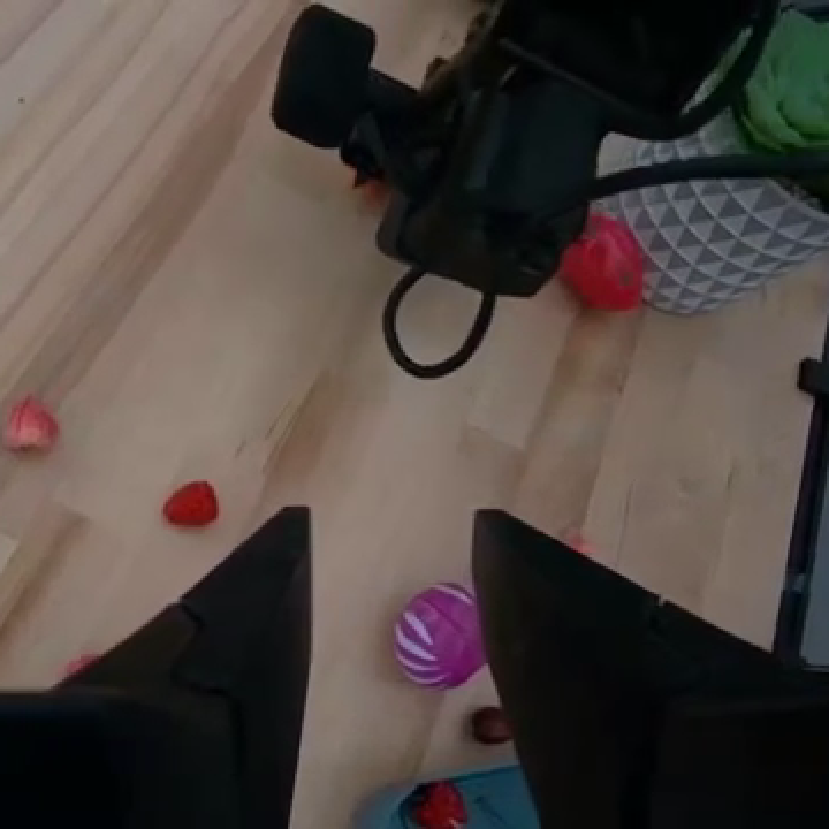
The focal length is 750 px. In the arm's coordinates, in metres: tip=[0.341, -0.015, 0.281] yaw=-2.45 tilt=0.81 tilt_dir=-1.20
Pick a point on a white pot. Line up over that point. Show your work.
White pot: at (726, 231)
Spot straight below the gripper: (161, 687)
Offset right in the image ≈ 0.303 m
Offset up in the image ≈ 0.258 m
Image right, in the arm's axes = (cos(yaw), sin(yaw)) = (cos(-2.45), sin(-2.45)) = (-0.770, -0.638)
Image up, in the arm's axes = (-sin(yaw), cos(yaw)) = (0.638, -0.770)
Move = offset right × image right + offset up × image up = 0.303 × (-0.770, -0.638) + 0.258 × (0.638, -0.770) = (-0.069, -0.392) m
New position = tip + move = (0.341, -0.015) + (-0.069, -0.392) = (0.272, -0.407) m
Length of the move = √((-0.069)² + (-0.392)²) = 0.398 m
Already lined up (within 0.02 m)? 0.398 ≥ 0.02, so no
